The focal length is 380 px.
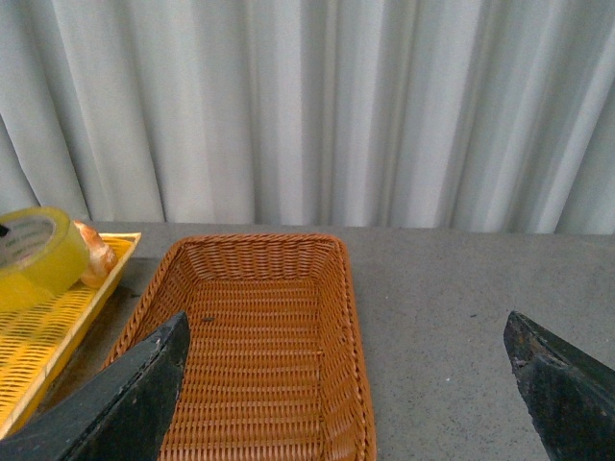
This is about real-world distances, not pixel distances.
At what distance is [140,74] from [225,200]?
0.25 metres

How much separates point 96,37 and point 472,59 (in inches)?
22.08

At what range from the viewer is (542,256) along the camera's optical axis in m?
0.65

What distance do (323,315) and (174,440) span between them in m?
0.22

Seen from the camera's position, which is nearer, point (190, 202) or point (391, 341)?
point (391, 341)

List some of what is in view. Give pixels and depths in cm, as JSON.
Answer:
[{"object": "basket", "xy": [260, 336], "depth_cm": 46.5}, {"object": "tape", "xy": [38, 254], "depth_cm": 39.0}]

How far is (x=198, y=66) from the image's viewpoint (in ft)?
1.90

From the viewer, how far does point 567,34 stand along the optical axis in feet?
1.87

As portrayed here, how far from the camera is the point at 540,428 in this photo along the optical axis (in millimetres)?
87

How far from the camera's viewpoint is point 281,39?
583 millimetres

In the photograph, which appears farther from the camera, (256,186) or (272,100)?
(256,186)

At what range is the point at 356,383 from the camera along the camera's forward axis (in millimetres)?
351

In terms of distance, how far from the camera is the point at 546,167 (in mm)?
685

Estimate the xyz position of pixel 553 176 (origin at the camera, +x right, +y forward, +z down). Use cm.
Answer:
(43.7, 67.6, -10.5)

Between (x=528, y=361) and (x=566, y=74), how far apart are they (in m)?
0.69

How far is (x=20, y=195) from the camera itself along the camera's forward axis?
2.324ft

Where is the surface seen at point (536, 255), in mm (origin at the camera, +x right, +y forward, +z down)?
(392, 651, 36)

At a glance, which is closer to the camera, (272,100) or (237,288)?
(237,288)
